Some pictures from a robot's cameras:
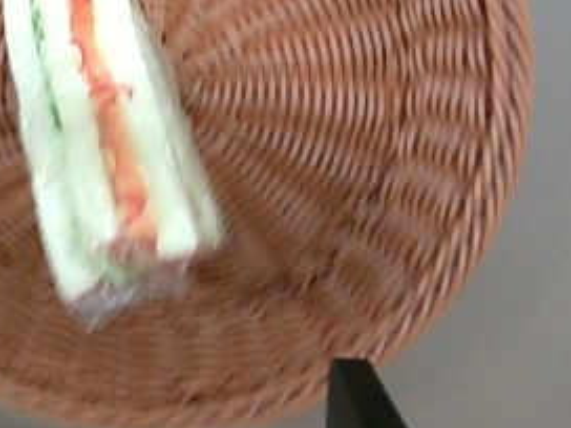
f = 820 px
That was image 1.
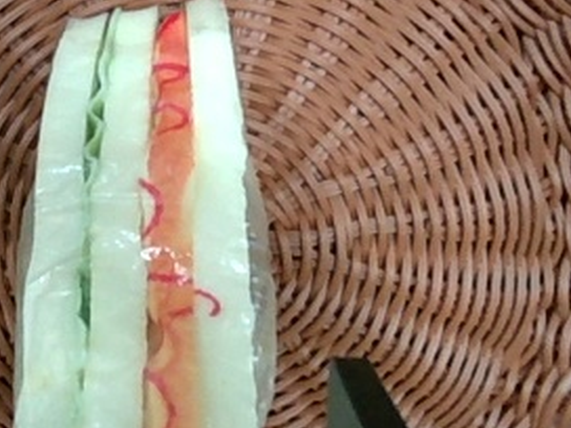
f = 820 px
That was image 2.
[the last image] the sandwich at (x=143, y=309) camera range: 6.8 in
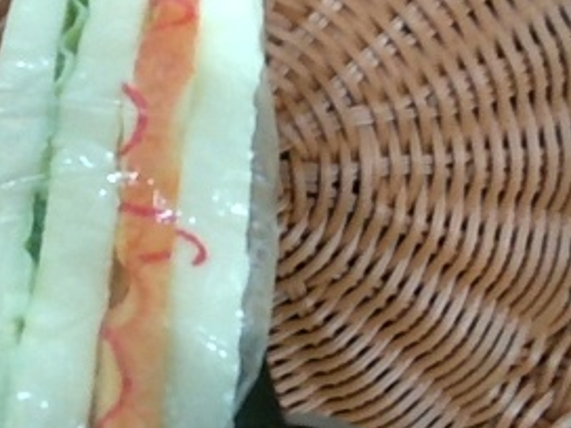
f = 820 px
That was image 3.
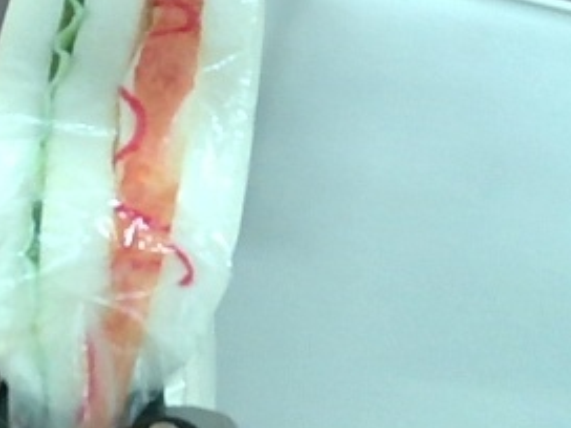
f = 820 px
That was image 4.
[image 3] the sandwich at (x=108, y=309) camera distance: 5.0 in
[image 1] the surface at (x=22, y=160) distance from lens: 13.9 in
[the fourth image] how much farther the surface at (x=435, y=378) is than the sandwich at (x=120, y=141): 9.3 in
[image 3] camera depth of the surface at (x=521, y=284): 9.1 in
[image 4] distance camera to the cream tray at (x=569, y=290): 13.9 in
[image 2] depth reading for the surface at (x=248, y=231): 7.4 in
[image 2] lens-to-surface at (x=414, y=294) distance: 10.2 in
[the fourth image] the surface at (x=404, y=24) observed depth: 11.8 in
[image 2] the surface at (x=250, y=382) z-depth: 6.8 in
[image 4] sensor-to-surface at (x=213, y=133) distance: 5.4 in
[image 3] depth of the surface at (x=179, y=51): 5.9 in
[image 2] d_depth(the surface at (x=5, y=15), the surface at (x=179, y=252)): 1.9 in
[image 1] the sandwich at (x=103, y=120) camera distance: 10.6 in
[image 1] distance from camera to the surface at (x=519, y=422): 17.1 in
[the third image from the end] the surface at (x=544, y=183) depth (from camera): 10.4 in
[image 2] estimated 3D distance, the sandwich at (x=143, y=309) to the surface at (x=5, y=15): 4.3 in
